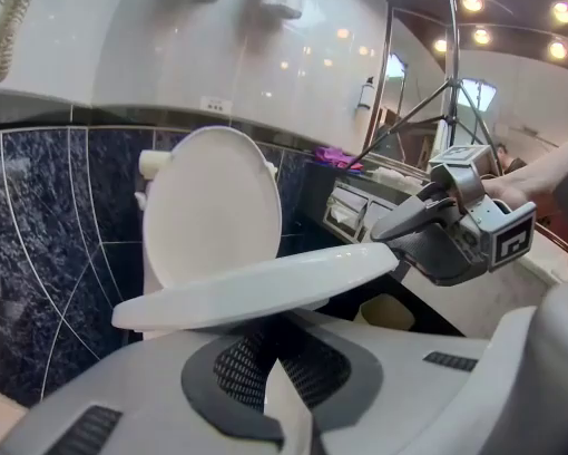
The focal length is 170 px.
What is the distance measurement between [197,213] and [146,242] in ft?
0.450

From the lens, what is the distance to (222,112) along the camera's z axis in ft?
1.516

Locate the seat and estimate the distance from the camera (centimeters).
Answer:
[256,286], 7.8 centimeters

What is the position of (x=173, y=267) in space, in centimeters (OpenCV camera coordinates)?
(-27.1, 9.9, 36.2)

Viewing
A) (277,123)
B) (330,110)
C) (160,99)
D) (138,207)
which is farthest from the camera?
(330,110)

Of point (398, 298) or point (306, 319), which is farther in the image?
point (398, 298)

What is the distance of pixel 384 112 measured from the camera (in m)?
0.763

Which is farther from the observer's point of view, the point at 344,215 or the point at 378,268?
the point at 344,215

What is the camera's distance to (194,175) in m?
0.346

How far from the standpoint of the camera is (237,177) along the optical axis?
0.402m

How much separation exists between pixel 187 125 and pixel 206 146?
0.666ft

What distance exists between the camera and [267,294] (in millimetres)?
77

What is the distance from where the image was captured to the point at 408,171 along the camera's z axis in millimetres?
772

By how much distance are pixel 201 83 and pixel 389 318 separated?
1236 mm

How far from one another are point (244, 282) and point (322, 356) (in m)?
0.053

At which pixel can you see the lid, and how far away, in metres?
(214, 202), 0.387 metres

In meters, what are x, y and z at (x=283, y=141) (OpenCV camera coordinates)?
(0.000, -0.337, 0.612)

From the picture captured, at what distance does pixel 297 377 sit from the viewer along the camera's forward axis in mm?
86

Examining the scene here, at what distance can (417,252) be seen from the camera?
0.182 m
